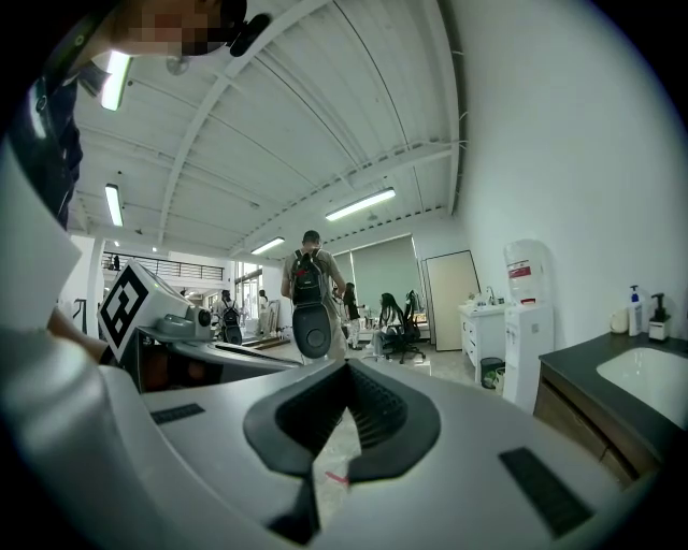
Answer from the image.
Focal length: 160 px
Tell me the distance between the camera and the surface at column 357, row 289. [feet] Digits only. 14.8
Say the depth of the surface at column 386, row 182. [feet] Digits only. 8.1
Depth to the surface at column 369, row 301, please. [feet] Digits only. 14.1
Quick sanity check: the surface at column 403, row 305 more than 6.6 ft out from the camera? Yes
